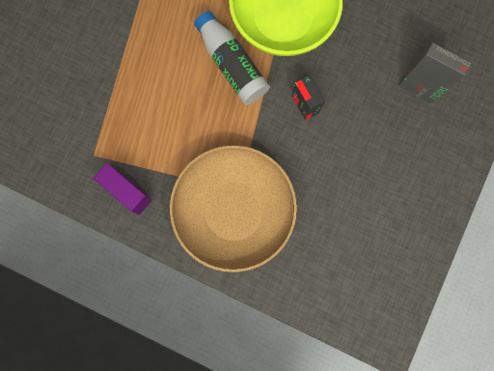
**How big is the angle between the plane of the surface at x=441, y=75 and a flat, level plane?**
around 90°

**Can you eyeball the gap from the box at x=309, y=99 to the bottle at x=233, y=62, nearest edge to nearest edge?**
around 3.2 centimeters

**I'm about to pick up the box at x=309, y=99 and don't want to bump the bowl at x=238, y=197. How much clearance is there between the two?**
around 8.2 centimeters

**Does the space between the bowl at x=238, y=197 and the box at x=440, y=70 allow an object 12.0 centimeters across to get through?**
yes

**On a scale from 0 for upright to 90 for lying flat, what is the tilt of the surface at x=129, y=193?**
around 90°

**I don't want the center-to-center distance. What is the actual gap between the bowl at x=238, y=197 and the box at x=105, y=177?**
around 3.2 centimeters

